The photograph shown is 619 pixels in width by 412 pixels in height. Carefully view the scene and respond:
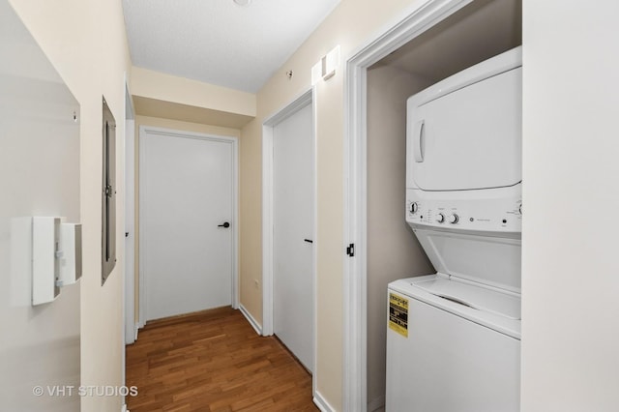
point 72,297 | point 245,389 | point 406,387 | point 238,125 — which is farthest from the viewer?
point 238,125

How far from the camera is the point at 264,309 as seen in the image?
268 cm

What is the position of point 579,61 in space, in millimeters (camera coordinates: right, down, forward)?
(635, -340, 665)

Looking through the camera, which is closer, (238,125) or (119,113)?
(119,113)

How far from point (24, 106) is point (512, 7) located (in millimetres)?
1820

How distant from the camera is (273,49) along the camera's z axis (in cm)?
210

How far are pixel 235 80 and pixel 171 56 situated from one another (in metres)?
0.56

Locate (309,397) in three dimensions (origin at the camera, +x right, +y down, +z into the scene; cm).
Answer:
(0, 126, 186)

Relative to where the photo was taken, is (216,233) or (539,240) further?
(216,233)

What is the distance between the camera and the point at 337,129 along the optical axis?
64.4 inches

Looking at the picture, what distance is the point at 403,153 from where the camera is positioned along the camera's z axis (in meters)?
1.84

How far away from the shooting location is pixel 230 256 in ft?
11.0

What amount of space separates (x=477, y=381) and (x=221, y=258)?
9.18ft

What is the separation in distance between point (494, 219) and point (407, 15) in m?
0.91

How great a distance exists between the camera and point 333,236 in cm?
168

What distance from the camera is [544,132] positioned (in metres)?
0.73

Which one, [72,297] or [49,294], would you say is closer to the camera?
[49,294]

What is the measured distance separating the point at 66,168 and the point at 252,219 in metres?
2.42

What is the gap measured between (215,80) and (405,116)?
177cm

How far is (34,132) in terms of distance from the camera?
0.40 metres

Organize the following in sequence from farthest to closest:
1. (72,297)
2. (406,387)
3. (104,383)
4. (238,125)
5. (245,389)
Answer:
(238,125) → (245,389) → (406,387) → (104,383) → (72,297)

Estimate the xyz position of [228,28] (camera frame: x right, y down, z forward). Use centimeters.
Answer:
(-52, -115, 183)

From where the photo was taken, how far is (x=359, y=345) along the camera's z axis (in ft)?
5.09
